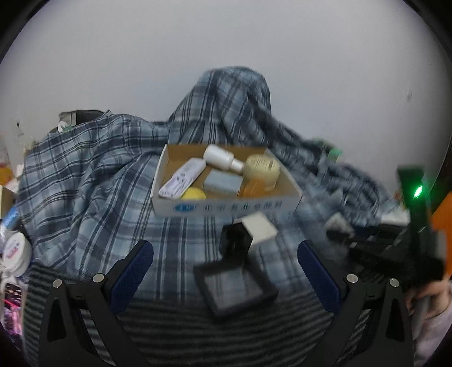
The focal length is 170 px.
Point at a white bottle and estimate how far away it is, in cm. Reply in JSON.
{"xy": [217, 157], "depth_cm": 35.9}
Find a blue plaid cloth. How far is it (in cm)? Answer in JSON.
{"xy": [85, 205], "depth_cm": 20.9}
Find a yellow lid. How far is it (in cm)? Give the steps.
Pixel: (262, 167)
Edges: (245, 162), (278, 178)
Span in the image = √((278 − 245)² + (178 − 162)²) = 37 px
Actual span ≈ 6.9 cm
Distance = focal length × actual span / span in the image = 170 × 6.9 / 37 = 31.7 cm
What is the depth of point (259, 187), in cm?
27.8
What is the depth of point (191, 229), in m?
0.242
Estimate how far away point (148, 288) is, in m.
0.160
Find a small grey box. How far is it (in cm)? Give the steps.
Pixel: (220, 182)
Edges: (205, 179), (240, 187)
Span in the image = √((240 − 205)² + (187 − 179)²) = 36 px
Actual span ≈ 6.3 cm
Distance = focal length × actual span / span in the image = 170 × 6.3 / 36 = 29.8 cm
